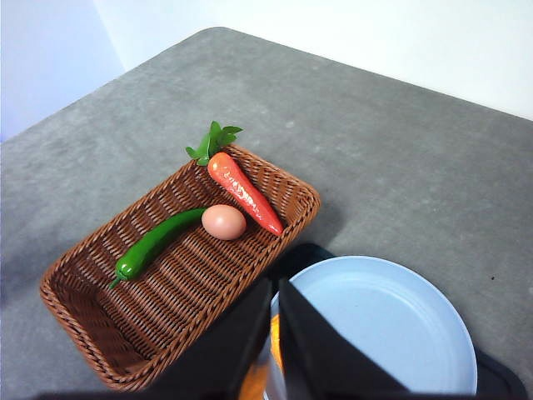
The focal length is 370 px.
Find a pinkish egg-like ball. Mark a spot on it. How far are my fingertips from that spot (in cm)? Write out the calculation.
Where the fingertips would meet: pixel (276, 289), depth ≈ 12.3 cm
Pinkish egg-like ball: pixel (222, 221), depth ≈ 45.8 cm
Ahead = object depth - fingertip depth = 45.8 - 12.3 = 33.5 cm
Right of the fingertips ≈ -6.3 cm
Down from the fingertips ≈ -0.2 cm
Straight-line distance = sqrt(ahead^2 + right^2 + down^2) = sqrt(33.5^2 + (-6.3)^2 + (-0.2)^2) = 34.1 cm
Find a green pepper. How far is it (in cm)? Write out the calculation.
Pixel: (130, 266)
Edge pixels: (110, 283), (191, 209)
Size in the image = sqrt((191 - 110)^2 + (283 - 209)^2) = 110 px
True size ≈ 13.5 cm
Depth = focal length * true size / size in the image = 370 * 13.5 / 110 = 45.4 cm
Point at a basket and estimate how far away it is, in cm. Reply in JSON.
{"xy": [130, 329], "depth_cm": 42.7}
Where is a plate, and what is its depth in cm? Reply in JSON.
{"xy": [378, 303], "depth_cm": 40.4}
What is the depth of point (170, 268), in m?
0.472
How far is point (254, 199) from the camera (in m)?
0.469
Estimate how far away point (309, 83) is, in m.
0.728
